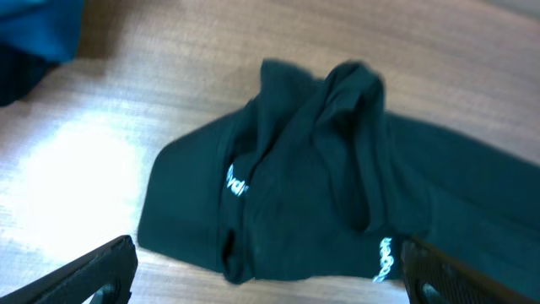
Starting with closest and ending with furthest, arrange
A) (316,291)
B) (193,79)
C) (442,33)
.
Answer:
(316,291)
(193,79)
(442,33)

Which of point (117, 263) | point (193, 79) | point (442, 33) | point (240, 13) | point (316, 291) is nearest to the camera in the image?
point (117, 263)

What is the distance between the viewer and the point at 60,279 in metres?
0.063

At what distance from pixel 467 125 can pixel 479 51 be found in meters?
0.106

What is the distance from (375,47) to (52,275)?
33.5 centimetres

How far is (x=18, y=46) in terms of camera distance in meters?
0.206

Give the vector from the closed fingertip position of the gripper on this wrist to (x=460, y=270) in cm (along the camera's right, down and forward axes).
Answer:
(4.9, -0.4, -2.7)

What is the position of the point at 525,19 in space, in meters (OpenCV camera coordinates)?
(0.344, -0.181, 0.367)

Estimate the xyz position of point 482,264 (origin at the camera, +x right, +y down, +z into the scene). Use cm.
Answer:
(20.2, 10.7, 25.9)

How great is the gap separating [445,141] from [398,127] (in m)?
0.053

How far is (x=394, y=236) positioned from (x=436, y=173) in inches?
3.26

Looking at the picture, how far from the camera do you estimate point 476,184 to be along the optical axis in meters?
0.274

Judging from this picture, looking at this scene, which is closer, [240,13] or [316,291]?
[316,291]

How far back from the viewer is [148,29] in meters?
0.266

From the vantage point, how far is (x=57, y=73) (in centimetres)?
24.2

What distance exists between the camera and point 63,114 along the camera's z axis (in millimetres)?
235

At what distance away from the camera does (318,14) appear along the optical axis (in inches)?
12.07

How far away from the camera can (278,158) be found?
22.5 cm

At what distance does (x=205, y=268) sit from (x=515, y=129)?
38.1cm

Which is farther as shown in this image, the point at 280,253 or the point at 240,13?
the point at 240,13

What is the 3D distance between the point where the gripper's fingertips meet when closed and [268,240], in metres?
0.124

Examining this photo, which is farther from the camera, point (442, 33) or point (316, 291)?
point (442, 33)

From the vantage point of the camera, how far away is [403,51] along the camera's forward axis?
0.318 m

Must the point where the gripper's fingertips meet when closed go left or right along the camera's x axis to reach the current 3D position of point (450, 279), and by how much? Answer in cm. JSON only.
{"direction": "right", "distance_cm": 4.7}

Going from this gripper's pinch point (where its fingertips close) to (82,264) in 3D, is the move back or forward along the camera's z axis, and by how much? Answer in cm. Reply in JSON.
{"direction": "back", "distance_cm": 2.5}

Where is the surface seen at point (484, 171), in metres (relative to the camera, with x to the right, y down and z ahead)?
(0.221, 0.019, 0.280)

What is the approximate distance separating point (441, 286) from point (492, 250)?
25.7cm
